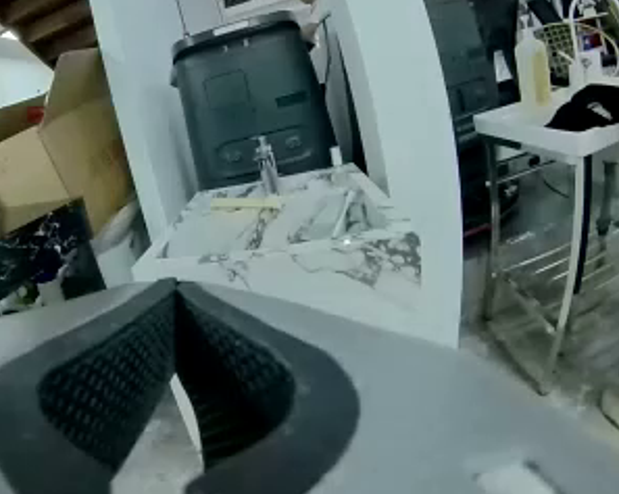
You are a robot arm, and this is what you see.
<question>Find a small faucet. Give the pixel, then the depth in millimeters.</question>
<answer>(263, 163), 783 mm</answer>
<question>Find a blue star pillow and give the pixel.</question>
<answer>I can't see the blue star pillow here.</answer>
<question>At what distance from the camera does the spot at (319, 174) appear? Answer in millimeters.</question>
<answer>858 mm.</answer>
